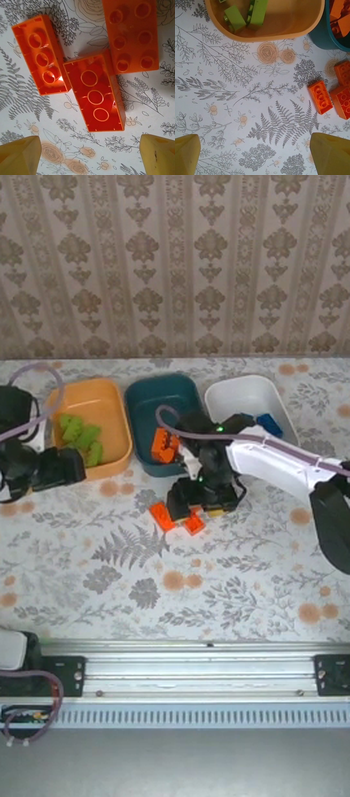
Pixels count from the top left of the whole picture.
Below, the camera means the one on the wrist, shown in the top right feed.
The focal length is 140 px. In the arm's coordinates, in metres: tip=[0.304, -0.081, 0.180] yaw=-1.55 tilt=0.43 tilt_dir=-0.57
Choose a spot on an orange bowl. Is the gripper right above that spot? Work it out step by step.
Orange bowl: pixel (291, 18)
Spot straight below the gripper: (231, 98)
Offset right in the image ≈ 0.111 m
Offset up in the image ≈ 0.142 m
Image right, in the arm's axes = (cos(yaw), sin(yaw)) = (cos(-1.55), sin(-1.55)) = (0.021, -1.000)
Image up, in the arm's axes = (-sin(yaw), cos(yaw)) = (1.000, 0.021)
Move = offset right · image right + offset up · image up = 0.111 · (0.021, -1.000) + 0.142 · (1.000, 0.021) = (0.144, -0.108) m
New position = tip + move = (0.304, -0.081) + (0.144, -0.108) = (0.448, -0.189) m
Length of the move = √(0.144² + (-0.108)²) = 0.180 m
Lined up (within 0.02 m)? 0.180 ≥ 0.02, so no
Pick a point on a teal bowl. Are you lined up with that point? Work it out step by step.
Teal bowl: pixel (328, 42)
Spot straight below the gripper: (231, 98)
Offset right in the image ≈ 0.152 m
Offset up in the image ≈ 0.091 m
Image right, in the arm's axes = (cos(yaw), sin(yaw)) = (cos(-1.55), sin(-1.55)) = (0.021, -1.000)
Image up, in the arm's axes = (-sin(yaw), cos(yaw)) = (1.000, 0.021)
Move = offset right · image right + offset up · image up = 0.152 · (0.021, -1.000) + 0.091 · (1.000, 0.021) = (0.094, -0.150) m
New position = tip + move = (0.304, -0.081) + (0.094, -0.150) = (0.398, -0.231) m
Length of the move = √(0.094² + (-0.150)²) = 0.177 m
Lined up (within 0.02 m)? 0.177 ≥ 0.02, so no
